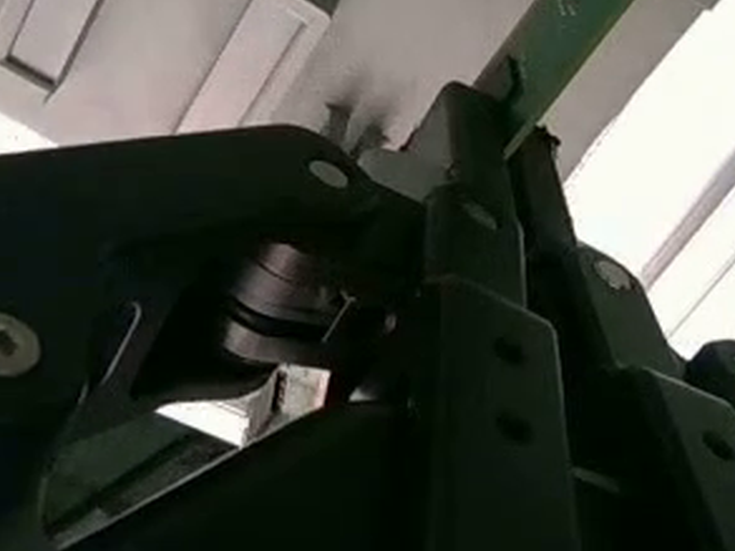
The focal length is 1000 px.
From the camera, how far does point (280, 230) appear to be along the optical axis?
104 millimetres

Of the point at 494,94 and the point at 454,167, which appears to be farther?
the point at 494,94

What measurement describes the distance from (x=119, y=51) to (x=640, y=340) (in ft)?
0.555

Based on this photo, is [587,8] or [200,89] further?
[200,89]

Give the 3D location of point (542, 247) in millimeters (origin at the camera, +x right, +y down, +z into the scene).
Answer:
(23, -4, 128)

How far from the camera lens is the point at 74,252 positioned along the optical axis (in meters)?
0.085

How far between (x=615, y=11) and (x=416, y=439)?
0.084m

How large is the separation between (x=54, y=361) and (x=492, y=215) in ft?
0.205

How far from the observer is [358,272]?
0.114m

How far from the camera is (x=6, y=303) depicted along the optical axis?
77 mm

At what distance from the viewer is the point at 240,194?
0.338ft

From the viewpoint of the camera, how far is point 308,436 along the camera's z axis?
0.272ft

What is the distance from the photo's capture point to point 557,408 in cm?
8.9

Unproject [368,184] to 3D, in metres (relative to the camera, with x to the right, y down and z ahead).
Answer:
(0.000, -0.011, 0.120)

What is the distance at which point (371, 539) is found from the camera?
76 millimetres

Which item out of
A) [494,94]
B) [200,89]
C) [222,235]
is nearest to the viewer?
[222,235]

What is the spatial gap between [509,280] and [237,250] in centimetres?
3.0

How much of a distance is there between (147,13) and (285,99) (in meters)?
0.038

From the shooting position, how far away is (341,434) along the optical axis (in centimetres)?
8.5

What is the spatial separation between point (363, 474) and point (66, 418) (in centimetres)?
2.4

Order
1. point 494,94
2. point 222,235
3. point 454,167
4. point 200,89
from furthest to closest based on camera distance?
point 200,89
point 494,94
point 454,167
point 222,235

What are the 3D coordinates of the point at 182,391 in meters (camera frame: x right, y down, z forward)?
(-0.019, 0.012, 0.107)

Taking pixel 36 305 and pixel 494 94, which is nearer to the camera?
pixel 36 305
